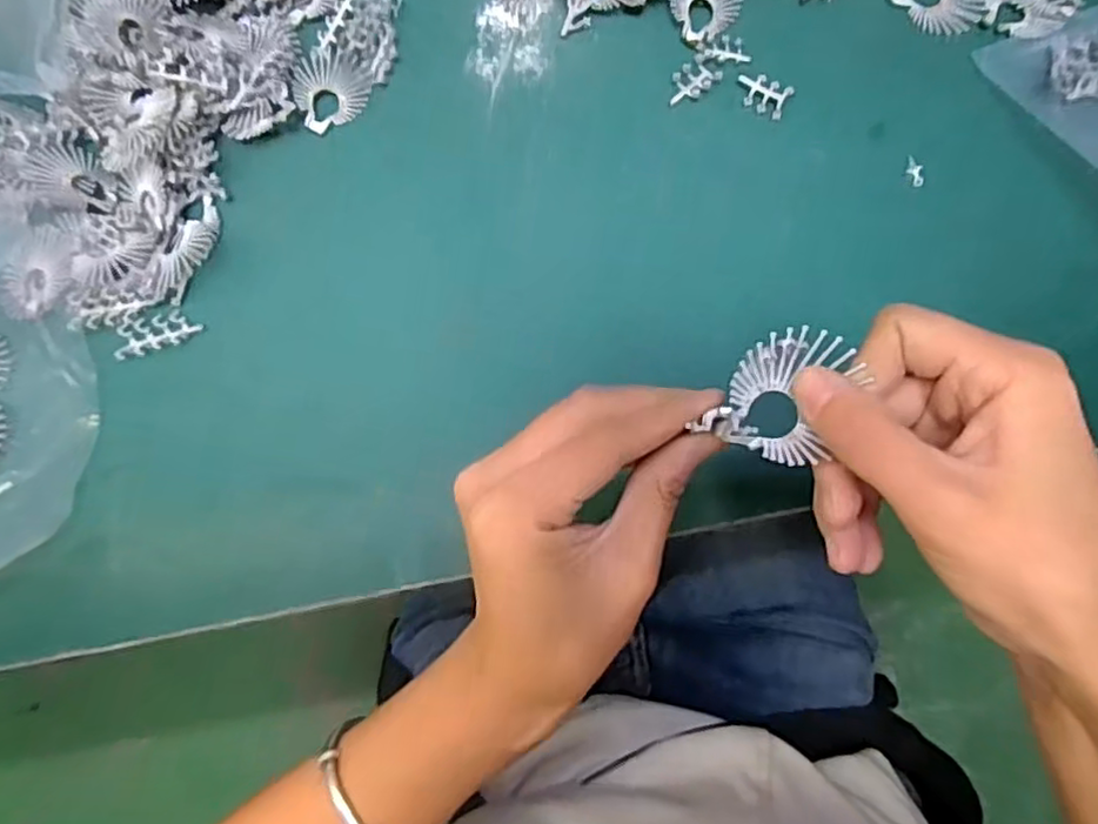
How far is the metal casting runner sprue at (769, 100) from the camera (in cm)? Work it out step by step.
Endpoints: (737, 76), (791, 97)
Actual size ≈ 3.0 cm
Apparent size = sqrt((791 - 737)^2 + (97 - 76)^2) = 58 px
Focal length ≈ 750 px
Distance from the camera = focal length * actual size / apparent size = 750 * 3.0 / 58 = 38.8 cm
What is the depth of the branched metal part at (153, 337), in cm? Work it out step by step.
Endpoints: (113, 354), (203, 326)
Actual size ≈ 4.7 cm
Apparent size = sqrt((203 - 113)^2 + (354 - 326)^2) = 94 px
Distance from the camera = focal length * actual size / apparent size = 750 * 4.7 / 94 = 37.5 cm
